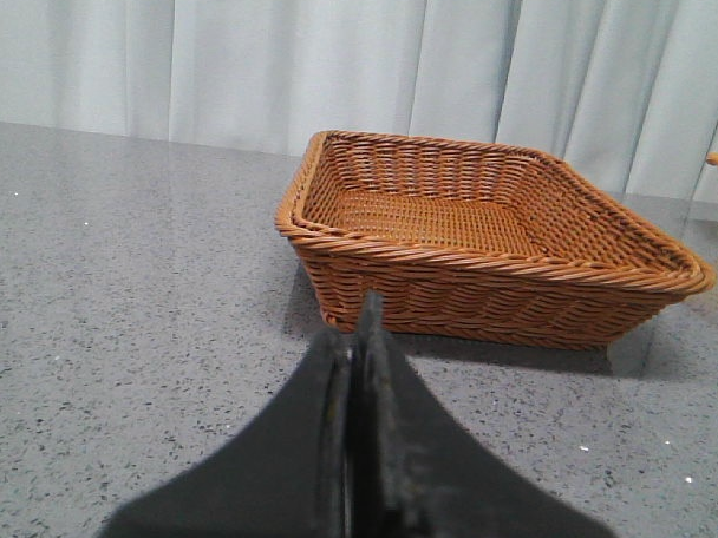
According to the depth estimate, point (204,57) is 28.6 inches from the camera.
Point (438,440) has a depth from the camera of 2.9 inches.
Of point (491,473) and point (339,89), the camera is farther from point (339,89).
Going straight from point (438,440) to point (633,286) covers 10.1 inches.
